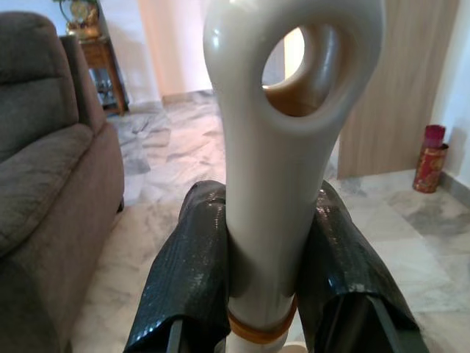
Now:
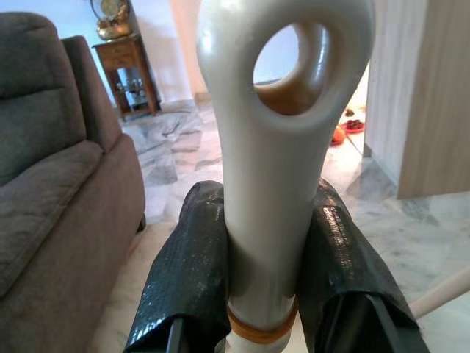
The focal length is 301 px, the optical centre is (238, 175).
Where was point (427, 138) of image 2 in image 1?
[356, 129]
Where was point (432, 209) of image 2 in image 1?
[362, 185]
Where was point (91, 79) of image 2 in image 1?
[83, 71]
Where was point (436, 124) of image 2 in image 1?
[363, 118]
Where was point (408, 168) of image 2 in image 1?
[344, 153]
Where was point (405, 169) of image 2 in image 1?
[342, 154]
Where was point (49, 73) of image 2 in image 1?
[51, 64]
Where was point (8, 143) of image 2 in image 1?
[12, 122]
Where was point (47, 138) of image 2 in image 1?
[47, 119]
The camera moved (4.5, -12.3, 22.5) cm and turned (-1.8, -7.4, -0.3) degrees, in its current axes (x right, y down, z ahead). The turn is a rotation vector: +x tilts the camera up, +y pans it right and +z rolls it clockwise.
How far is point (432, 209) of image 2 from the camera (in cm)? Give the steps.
Match in image 1: (362, 185)
Lens distortion: small
Corrected for the turn = (362, 185) rotated by (1.8, 7.4, 0.3) degrees = (410, 177)
Shift in y = 177 - 209 = -32 px
Pixels from centre = 177 - 175 = 2 px
Depth = (focal length * move down - pixels from centre * move ahead) / shift = (301 * (-12.3) - 2 * 22.5) / (-32) = (-3702.3 - 45) / (-32) = -3747.3 / (-32) = 117.1 cm
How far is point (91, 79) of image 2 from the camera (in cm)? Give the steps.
Match in image 1: (83, 71)
Lens distortion: small
Corrected for the turn = (83, 71) rotated by (1.8, 7.4, 0.3) degrees = (129, 66)
Shift in x = 129 - 91 = 38 px
Pixels from centre = 129 - 238 = -109 px
Depth = (focal length * move right - pixels from centre * move ahead) / shift = (301 * 4.5 - (-109) * 22.5) / 38 = (1354.5 - (-2452.5)) / 38 = 3807 / 38 = 100.2 cm
